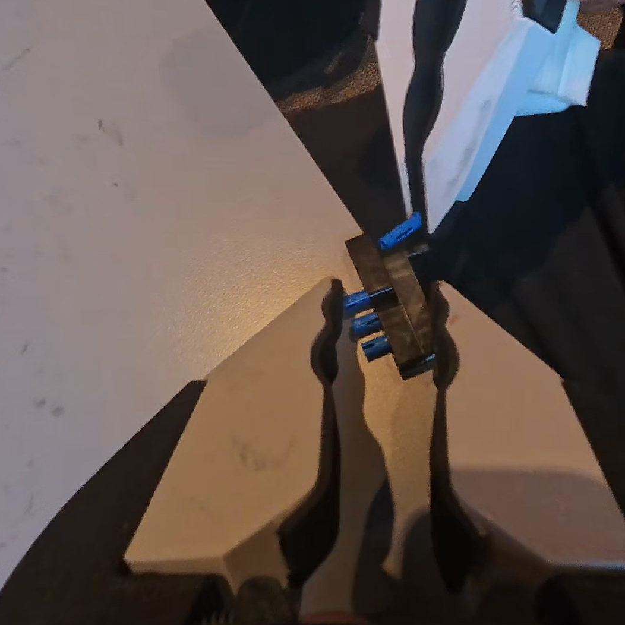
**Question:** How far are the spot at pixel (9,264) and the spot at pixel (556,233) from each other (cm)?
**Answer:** 23.8 cm

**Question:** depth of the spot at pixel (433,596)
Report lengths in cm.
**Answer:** 12.7 cm.

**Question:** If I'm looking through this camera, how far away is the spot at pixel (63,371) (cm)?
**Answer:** Roughly 16.2 cm.

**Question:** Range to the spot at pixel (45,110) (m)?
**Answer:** About 0.190 m.

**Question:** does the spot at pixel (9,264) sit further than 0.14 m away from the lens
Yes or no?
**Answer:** yes

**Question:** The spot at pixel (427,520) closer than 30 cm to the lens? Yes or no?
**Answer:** yes

